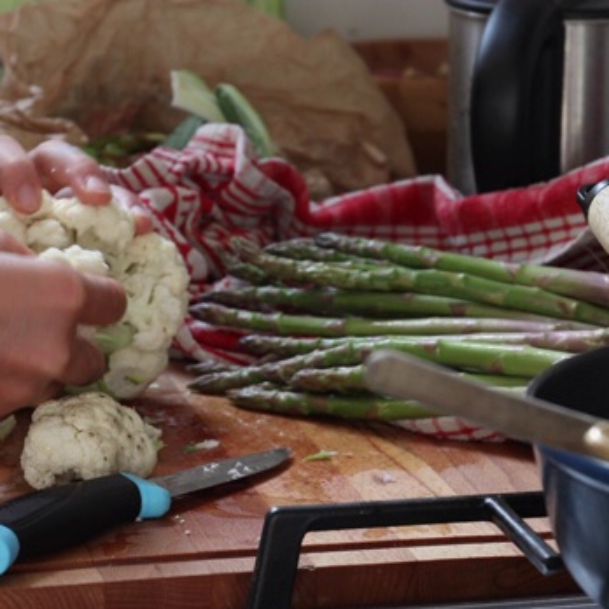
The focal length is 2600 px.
Looking at this photo, what's the depth of the red and white checkered towel, in centimetres? Roughly is fine. 157cm
The surface at 238,513 and the bunch of asparagus @ 403,314: how much farther off is the second one, in centimetres? Roughly is fine. 19cm
What distance is the surface at 53,455 from the camera at, in centimetres? Roughly is fine. 125cm
